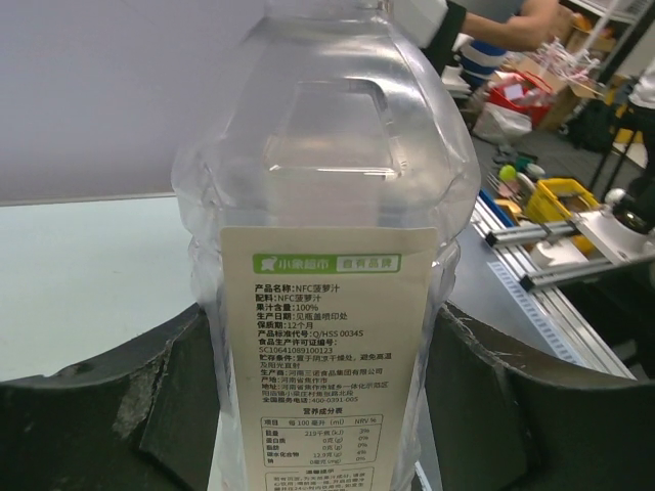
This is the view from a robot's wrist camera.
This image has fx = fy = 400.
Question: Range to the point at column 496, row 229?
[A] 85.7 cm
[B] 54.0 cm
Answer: [A]

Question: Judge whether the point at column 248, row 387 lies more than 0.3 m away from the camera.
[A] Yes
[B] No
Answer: [B]

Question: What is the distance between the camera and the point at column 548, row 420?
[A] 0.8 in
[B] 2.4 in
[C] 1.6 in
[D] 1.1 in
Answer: [B]

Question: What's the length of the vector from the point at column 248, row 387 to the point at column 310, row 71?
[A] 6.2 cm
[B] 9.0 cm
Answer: [B]

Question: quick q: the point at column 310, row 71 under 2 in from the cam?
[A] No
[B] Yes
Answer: [A]

